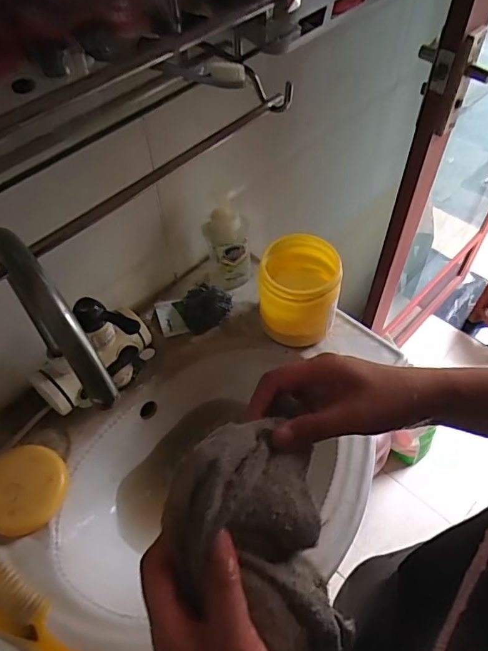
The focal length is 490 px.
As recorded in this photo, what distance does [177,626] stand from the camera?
25.4cm

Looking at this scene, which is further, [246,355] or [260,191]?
[260,191]

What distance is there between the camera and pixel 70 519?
59.1cm

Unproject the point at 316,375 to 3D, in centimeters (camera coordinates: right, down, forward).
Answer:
(5.0, 3.4, 33.5)

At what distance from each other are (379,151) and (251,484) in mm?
1035

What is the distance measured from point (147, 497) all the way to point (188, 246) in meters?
0.372

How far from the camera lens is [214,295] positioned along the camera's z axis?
71.6 centimetres

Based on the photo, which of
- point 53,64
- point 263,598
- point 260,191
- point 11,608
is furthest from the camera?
point 260,191

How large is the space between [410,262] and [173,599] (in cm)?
155.2

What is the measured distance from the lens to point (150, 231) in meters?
0.693

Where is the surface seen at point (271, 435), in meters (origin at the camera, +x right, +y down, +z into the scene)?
(0.018, 0.072, 0.316)

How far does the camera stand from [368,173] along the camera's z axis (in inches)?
47.78

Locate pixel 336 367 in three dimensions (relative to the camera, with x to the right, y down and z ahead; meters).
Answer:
(0.063, 0.029, 0.335)

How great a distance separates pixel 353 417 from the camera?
0.319 meters

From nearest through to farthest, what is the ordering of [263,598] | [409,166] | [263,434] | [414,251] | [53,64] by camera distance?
[263,598] < [263,434] < [53,64] < [409,166] < [414,251]

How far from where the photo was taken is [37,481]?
1.913 feet

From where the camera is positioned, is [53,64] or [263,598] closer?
[263,598]

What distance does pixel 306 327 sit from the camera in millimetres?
662

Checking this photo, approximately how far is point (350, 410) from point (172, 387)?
42.4 cm

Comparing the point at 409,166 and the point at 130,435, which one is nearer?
the point at 130,435

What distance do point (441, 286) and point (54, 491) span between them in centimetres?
147.2

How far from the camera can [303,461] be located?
0.317m

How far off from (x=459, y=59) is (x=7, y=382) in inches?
29.30
